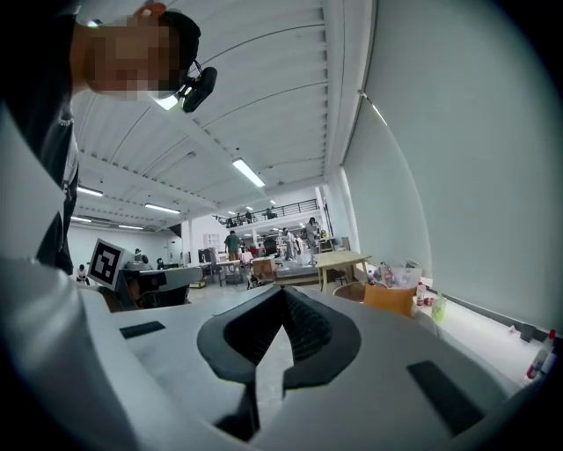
**please estimate depth for the orange cushion at (391,299)
[meters] Round it. Just the number.**
0.7

**the depth at the spot at (212,203) (meters)? Round it. Just the number.**
4.3

**Please compare the spot at (294,165) and the spot at (281,155) and say which is nearer to the camera.**
spot at (281,155)

**Which of the spot at (178,199) and the spot at (259,156) is at the greater distance from the camera?**
spot at (178,199)

**What distance separates the spot at (176,133) from the camera (meters)? Round it. Just the number.**
1.5

**Please determine how far apart the orange cushion at (391,299) and the spot at (259,156) are. [meters] Round it. Just the number.**
2.9

**What is the direct line distance between the spot at (196,145) and the spot at (178,199) (meters)? Round it. Just the number.**
2.6

